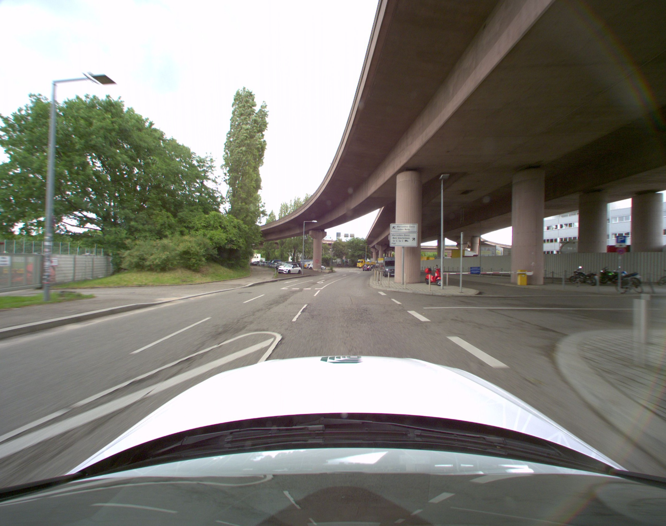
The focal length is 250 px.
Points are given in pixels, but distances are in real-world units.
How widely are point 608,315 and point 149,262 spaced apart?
2490cm

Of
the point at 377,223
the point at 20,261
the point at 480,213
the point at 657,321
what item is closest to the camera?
the point at 657,321

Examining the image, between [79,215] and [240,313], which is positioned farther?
[79,215]

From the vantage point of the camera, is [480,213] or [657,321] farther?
[480,213]

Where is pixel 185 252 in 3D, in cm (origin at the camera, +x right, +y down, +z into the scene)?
(-1258, -73, 2057)

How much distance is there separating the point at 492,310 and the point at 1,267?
21.8 meters

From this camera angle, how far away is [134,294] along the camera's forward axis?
12.4m

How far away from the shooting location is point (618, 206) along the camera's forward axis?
66.7 metres

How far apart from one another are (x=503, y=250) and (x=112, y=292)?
48.4 metres

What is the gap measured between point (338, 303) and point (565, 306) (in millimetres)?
9100

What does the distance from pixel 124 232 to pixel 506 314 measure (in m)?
27.6

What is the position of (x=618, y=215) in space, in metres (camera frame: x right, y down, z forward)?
(72.61, -11.68, 64.41)

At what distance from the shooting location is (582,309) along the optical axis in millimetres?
9166

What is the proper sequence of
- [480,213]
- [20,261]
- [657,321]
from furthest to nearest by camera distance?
[480,213]
[20,261]
[657,321]

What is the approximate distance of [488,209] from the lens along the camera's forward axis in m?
43.0

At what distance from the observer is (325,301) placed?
10.5 m

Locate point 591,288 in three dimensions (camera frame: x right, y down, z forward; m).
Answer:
(17.06, 1.75, 16.74)

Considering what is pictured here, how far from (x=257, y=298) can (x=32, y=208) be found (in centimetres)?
2290

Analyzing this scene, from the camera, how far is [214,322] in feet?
22.4

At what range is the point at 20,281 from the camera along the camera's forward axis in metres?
13.0

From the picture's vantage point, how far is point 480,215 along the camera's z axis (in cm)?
4596

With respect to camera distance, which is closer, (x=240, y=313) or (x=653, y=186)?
(x=240, y=313)

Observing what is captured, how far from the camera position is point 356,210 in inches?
1420
